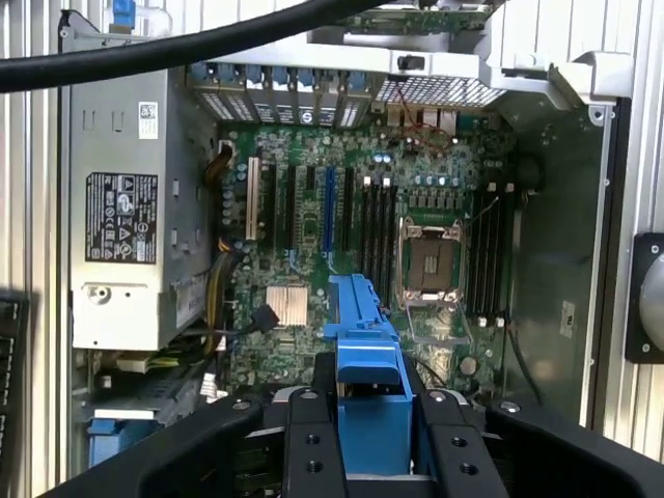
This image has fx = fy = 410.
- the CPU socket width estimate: 0.076 metres
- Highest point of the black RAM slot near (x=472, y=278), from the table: 0.026 metres
